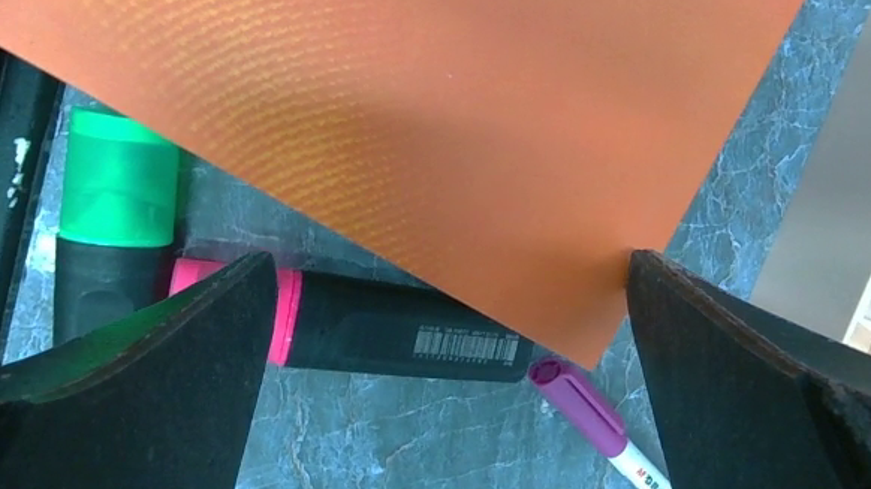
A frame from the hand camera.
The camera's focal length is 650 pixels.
Distance from the claw tips to the purple marker is estimated at 8 cm.
